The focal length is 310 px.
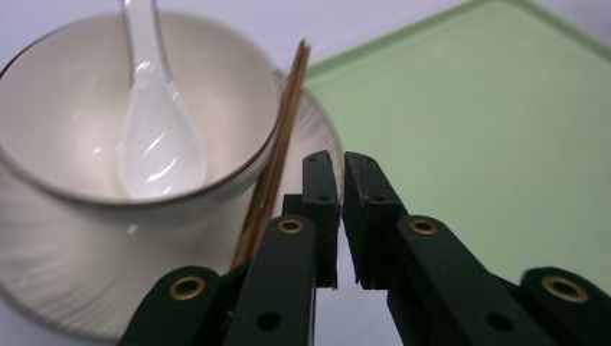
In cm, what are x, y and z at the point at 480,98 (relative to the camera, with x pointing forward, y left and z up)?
(29.0, -16.3, 7.0)

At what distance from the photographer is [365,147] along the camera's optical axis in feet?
0.776

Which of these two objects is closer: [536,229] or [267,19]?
[536,229]

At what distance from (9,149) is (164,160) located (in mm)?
60

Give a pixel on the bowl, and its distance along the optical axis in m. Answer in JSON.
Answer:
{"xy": [65, 87], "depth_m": 0.151}

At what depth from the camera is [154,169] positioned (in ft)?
0.529

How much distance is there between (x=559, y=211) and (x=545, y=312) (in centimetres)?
23.9

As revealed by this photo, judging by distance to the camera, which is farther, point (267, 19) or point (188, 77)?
point (267, 19)

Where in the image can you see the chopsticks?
[278, 144]

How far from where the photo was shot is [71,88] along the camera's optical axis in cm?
15.3

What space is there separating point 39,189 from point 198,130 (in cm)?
8.2

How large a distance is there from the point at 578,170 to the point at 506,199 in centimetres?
8.8

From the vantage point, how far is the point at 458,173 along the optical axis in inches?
9.37

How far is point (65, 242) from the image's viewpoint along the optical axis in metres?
0.158

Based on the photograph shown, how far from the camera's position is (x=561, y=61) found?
1.142 ft

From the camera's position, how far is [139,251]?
0.168 m

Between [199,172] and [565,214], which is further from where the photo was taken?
[565,214]

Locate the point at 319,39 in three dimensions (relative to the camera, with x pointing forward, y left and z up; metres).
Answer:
(0.301, -0.013, 0.129)

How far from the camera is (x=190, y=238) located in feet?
0.582
